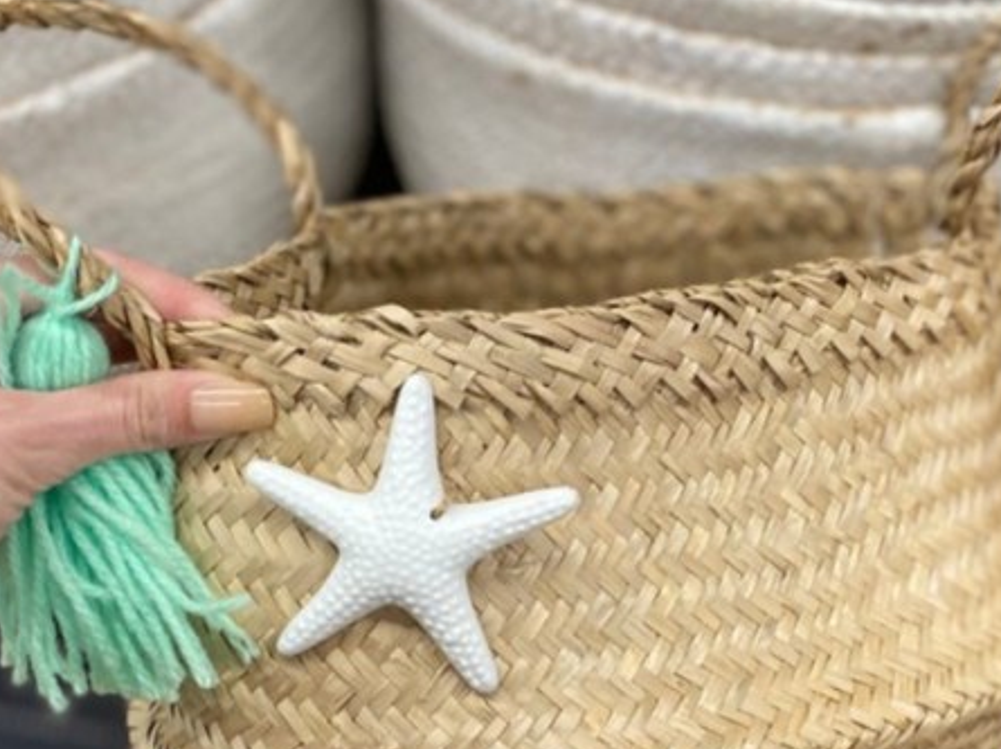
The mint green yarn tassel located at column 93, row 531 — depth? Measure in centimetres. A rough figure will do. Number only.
56
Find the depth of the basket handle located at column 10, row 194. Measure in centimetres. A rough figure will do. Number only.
55
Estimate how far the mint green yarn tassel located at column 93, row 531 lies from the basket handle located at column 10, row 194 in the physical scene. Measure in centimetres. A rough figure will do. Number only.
9
